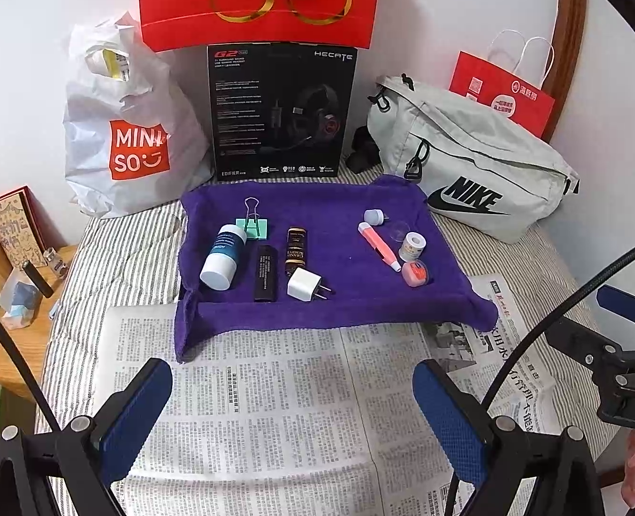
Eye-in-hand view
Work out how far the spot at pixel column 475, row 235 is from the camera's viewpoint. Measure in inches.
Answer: 17.9in from the camera.
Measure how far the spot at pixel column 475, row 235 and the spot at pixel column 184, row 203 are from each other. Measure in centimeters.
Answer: I'd say 47.1cm.
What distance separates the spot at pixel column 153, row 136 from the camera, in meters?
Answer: That's 0.300m.
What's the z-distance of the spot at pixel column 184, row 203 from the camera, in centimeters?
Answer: Around 37.8cm.
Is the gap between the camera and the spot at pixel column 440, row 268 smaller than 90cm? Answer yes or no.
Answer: Yes.
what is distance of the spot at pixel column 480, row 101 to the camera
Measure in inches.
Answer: 16.6in or so.
